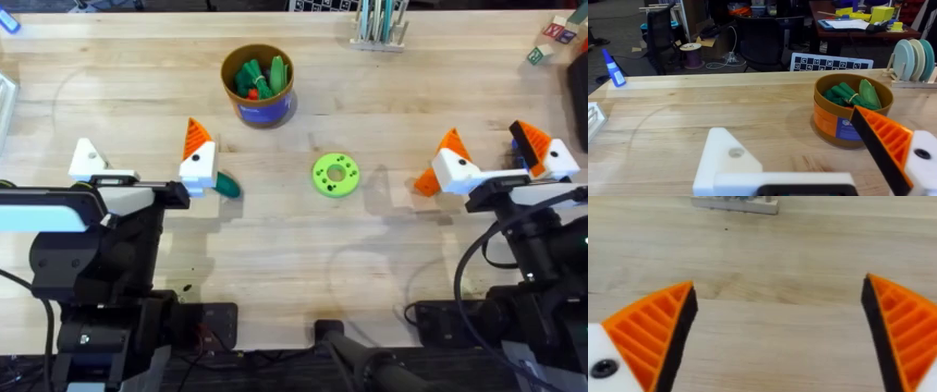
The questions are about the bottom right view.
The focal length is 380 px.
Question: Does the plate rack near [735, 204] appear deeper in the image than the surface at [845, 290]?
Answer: yes

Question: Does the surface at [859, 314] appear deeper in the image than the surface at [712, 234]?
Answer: no

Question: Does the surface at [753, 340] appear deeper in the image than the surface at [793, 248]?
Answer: no

